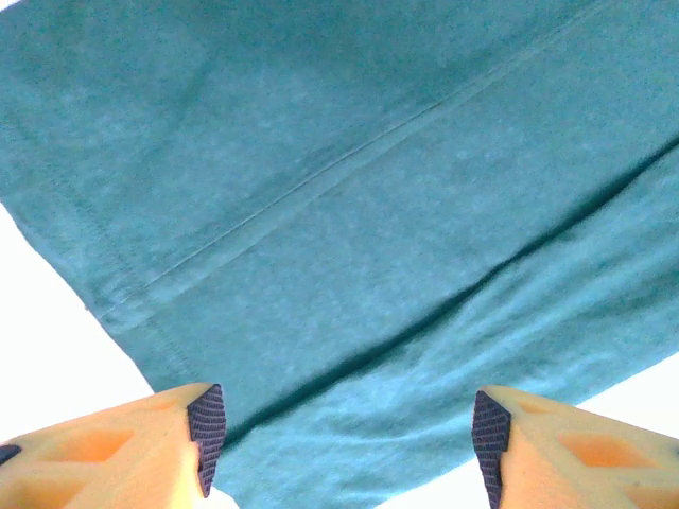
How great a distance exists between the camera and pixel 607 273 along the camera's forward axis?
8.13 inches

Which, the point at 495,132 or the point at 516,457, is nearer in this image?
the point at 516,457

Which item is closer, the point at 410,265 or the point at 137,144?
the point at 137,144

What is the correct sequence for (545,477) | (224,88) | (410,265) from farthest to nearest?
1. (410,265)
2. (224,88)
3. (545,477)

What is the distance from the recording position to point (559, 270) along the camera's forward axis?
20.4cm

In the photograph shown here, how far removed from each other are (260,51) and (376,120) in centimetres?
5.4

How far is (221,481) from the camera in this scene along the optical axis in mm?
232

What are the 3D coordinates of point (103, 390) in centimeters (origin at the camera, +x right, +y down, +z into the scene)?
(-12.0, 7.0, 20.8)

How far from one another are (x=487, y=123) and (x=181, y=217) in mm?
141

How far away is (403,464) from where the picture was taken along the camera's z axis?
238 millimetres

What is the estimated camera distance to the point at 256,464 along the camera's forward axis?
0.230 metres

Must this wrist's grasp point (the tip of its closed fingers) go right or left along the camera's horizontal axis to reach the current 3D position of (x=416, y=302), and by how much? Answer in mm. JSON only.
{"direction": "right", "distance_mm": 37}

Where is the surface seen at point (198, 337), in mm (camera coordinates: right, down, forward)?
(-69, 41, 203)

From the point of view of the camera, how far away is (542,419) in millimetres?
72

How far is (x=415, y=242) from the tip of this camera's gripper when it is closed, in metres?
0.115

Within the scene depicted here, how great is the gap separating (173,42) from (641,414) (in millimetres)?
307

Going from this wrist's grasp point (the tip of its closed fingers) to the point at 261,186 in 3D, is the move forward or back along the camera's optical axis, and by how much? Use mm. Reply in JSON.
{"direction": "forward", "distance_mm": 89}

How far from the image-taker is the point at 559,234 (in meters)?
0.198

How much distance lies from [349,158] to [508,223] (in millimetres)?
82

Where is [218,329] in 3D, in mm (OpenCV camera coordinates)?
(-60, 37, 202)

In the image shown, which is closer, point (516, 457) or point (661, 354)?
point (516, 457)

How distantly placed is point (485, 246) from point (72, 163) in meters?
0.188

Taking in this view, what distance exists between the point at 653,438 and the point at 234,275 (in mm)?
164

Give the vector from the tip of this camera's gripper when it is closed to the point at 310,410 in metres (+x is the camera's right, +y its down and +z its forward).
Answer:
(-0.017, 0.050, 0.128)

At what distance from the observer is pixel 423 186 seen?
0.612ft

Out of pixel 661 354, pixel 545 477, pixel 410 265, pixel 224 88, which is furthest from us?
pixel 661 354

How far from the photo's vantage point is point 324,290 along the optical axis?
199 millimetres
